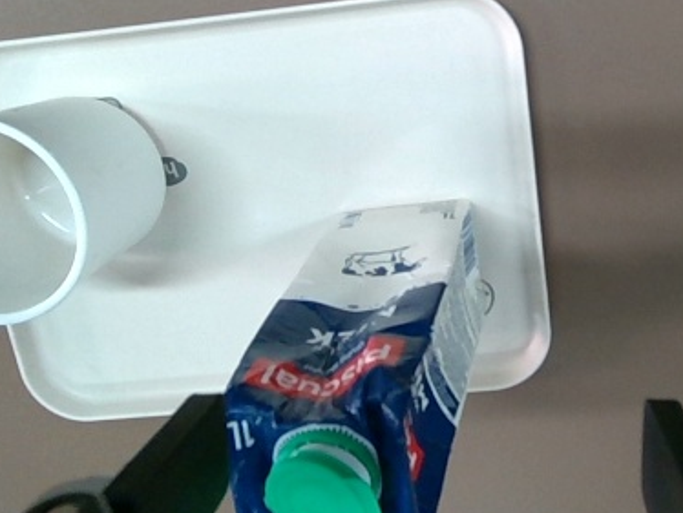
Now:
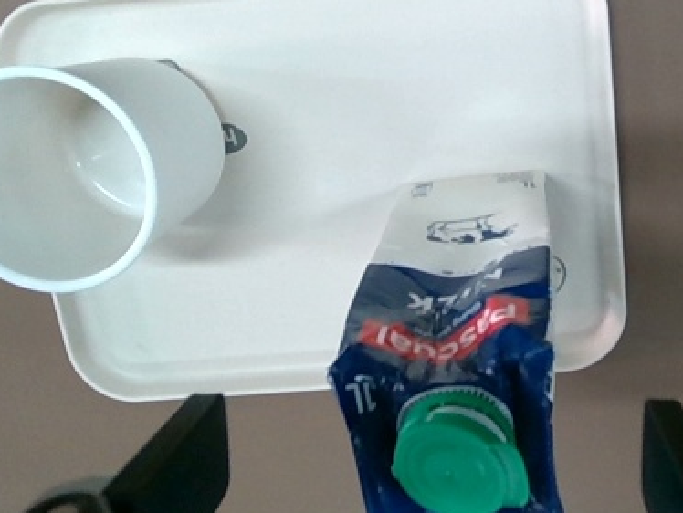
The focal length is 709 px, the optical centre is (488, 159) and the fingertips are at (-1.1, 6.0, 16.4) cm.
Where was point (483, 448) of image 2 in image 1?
[340, 482]
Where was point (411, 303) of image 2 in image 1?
[311, 339]
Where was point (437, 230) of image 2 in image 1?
[354, 263]
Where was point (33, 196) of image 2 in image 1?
out of view
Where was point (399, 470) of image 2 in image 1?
[270, 501]
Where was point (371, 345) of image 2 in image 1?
[255, 385]
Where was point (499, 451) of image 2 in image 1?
[354, 486]
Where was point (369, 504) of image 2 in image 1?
out of view
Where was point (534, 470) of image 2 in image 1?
[392, 501]
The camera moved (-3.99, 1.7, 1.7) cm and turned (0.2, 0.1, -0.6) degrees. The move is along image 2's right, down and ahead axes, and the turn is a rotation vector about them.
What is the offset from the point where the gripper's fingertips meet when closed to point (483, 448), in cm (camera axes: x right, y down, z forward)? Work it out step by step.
Same point in image 1: (340, 482)
Lens distortion: small
Without the rotation = (340, 482) rotated by (-0.2, -0.1, 0.6) degrees = (335, 484)
Parallax in x = 335 - 483 = -148 px
Pixels from centre = 335 - 488 = -153 px
Depth = (focal length · move right - pixels from centre · move ahead) / parallax = (709 · (-3.99) - (-153) · 1.7) / (-148) = (-2828.91 - (-260.1)) / (-148) = -2568.81 / (-148) = 17.4 cm
Right of the camera = (x - centre x) · depth / focal length = (483 - 488) · 17.4 / 709 = -0.1 cm
Down from the camera = (y - centre y) · depth / focal length = (448 - 159) · 17.4 / 709 = 7.1 cm
From the fingertips = (right, down, depth) - fingertips = (-0.1, 7.1, 17.4) - (-1.1, 6.0, 16.4) = (1.0, 1.1, 1.0) cm
Between the fingers? maybe
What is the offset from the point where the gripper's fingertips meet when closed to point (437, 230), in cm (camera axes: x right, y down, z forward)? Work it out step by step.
Same point in image 1: (354, 263)
Lens distortion: small
Without the rotation = (354, 263) rotated by (-0.2, -0.1, 0.6) degrees = (352, 264)
Parallax in x = 352 - 437 = -85 px
Pixels from centre = 352 - 488 = -136 px
Depth = (focal length · move right - pixels from centre · move ahead) / parallax = (709 · (-3.99) - (-136) · 1.7) / (-85) = (-2828.91 - (-231.2)) / (-85) = -2597.71 / (-85) = 30.6 cm
Right of the camera = (x - centre x) · depth / focal length = (437 - 488) · 30.6 / 709 = -2.2 cm
Down from the camera = (y - centre y) · depth / focal length = (230 - 159) · 30.6 / 709 = 3.1 cm
From the fingertips = (right, down, depth) - fingertips = (-2.2, 3.1, 30.6) - (-1.1, 6.0, 16.4) = (-1.1, -2.9, 14.2) cm
Between the fingers? no
